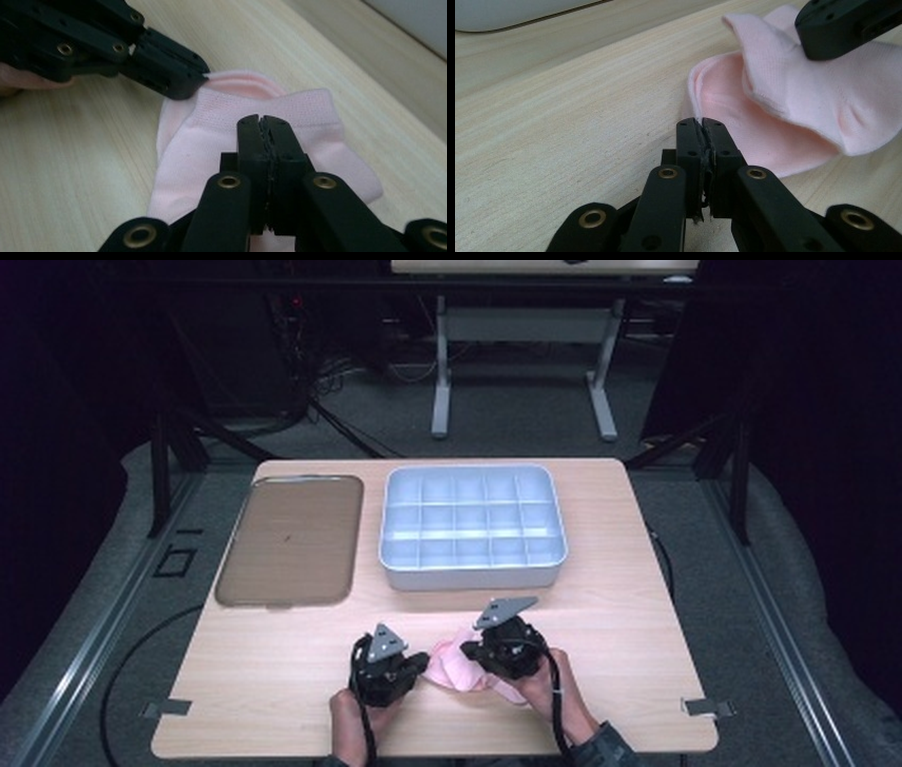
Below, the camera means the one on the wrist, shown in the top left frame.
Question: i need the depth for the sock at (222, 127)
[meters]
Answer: Approximately 0.113 m

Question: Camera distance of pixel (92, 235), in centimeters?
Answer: Approximately 14.3 cm

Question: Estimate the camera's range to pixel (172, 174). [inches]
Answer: Approximately 4.2 in

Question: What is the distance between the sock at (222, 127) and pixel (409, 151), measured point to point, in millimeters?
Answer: Approximately 103 mm

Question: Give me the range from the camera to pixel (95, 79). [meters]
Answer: Approximately 0.184 m

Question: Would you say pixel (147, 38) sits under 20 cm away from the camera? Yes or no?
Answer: Yes

